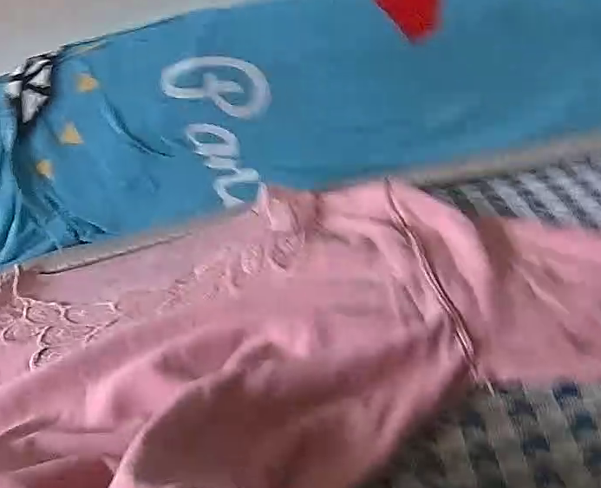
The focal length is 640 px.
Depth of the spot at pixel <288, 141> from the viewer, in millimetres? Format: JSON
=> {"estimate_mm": 528}
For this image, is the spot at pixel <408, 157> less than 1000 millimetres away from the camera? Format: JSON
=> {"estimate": true}
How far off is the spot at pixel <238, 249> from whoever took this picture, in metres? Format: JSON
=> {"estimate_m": 0.467}
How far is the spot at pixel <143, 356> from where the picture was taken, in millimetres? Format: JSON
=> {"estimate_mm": 388}
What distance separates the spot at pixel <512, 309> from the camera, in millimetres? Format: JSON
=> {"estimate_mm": 360}
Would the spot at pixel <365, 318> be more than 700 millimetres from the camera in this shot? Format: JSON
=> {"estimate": false}
